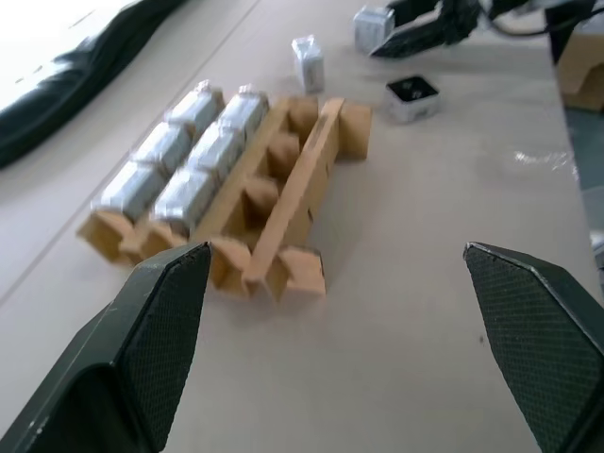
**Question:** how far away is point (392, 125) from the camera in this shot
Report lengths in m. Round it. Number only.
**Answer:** 0.32

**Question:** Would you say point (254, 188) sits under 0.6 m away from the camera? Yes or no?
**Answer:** Yes.

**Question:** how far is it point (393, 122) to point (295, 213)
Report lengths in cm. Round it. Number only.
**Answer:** 15

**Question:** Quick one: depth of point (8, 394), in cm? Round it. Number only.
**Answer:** 21

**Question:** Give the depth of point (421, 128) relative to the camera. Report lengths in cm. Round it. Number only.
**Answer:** 32

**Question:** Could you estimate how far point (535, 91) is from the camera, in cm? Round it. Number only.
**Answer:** 33

